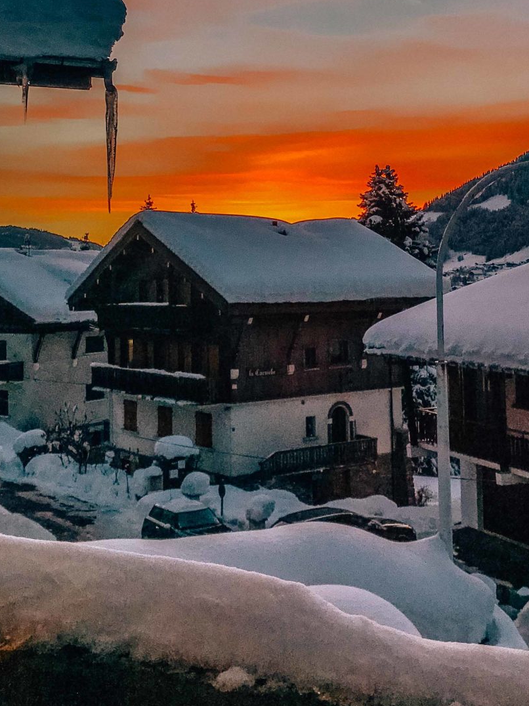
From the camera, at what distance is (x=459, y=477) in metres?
23.1

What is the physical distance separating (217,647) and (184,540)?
2595 mm

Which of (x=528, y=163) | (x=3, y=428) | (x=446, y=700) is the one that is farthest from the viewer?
(x=3, y=428)

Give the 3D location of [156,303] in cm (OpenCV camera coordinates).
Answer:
(-394, -186, 2936)

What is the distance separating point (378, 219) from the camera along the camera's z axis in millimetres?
39617

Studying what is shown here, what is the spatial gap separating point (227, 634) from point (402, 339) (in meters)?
18.6

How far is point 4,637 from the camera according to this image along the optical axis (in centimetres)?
285

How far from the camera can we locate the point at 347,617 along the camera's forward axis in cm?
275

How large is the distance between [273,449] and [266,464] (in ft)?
3.27

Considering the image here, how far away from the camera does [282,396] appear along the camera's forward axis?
90.7ft

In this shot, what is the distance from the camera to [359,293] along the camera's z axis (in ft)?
94.1

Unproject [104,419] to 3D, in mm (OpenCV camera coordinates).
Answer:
(-7205, 2907, 37048)

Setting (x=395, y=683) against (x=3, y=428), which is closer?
(x=395, y=683)

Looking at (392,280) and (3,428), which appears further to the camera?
(3,428)

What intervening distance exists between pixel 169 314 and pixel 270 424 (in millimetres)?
5233

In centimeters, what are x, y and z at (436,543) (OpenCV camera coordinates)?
(152, 165, 722)

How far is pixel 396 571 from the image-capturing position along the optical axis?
19.8ft

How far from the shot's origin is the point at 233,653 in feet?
8.73

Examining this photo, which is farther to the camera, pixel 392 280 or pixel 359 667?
pixel 392 280

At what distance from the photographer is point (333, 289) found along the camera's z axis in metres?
28.1

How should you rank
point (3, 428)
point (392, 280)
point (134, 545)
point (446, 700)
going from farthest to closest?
point (3, 428), point (392, 280), point (134, 545), point (446, 700)

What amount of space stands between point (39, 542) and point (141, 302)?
2731 cm

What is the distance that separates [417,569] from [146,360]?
2463 centimetres
